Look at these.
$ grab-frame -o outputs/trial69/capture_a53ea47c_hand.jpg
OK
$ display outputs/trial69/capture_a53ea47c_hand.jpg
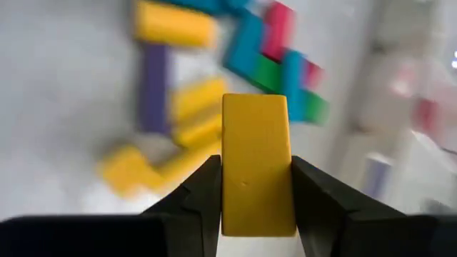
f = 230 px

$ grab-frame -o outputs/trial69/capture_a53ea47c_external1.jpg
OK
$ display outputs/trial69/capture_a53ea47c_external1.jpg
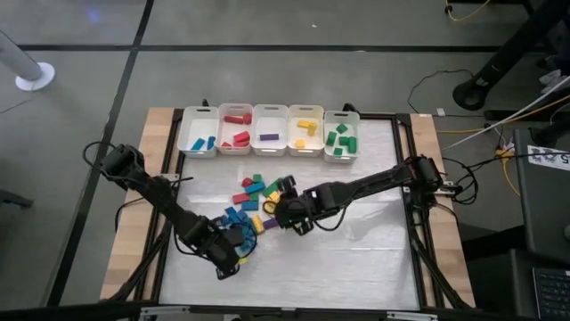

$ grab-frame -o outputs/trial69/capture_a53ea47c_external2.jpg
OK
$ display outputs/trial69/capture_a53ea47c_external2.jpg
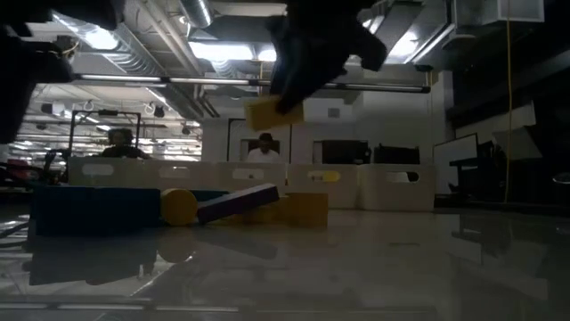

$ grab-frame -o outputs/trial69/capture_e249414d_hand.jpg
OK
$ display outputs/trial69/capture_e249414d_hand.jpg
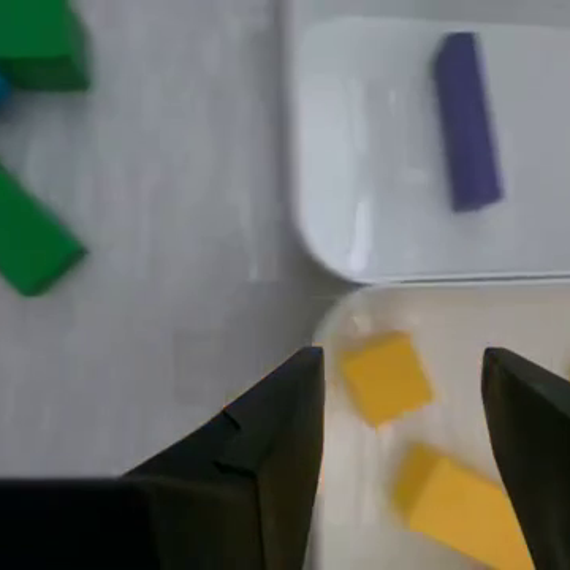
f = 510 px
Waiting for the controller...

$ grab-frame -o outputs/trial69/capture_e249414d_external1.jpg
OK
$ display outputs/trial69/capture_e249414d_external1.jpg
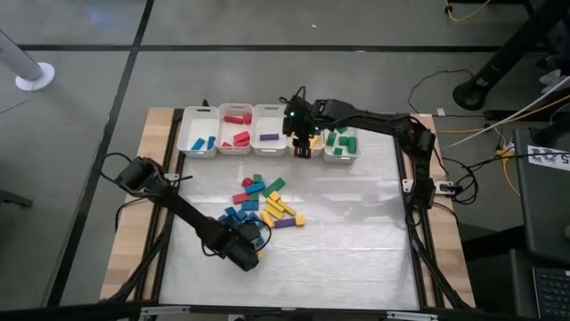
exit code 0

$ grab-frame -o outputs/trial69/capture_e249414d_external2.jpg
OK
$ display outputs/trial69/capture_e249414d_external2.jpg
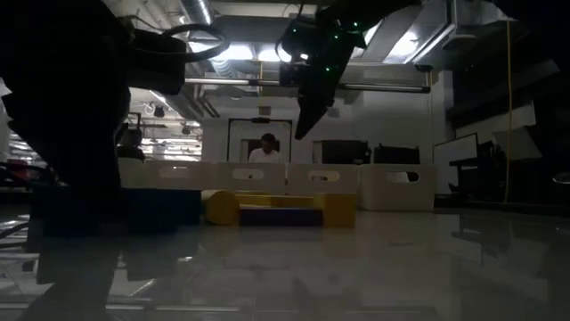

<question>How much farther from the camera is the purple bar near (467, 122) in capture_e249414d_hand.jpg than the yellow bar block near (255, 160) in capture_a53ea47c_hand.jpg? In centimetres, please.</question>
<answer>14.1 centimeters</answer>
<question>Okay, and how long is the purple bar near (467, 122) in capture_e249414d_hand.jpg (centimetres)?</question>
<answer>8.5 centimeters</answer>
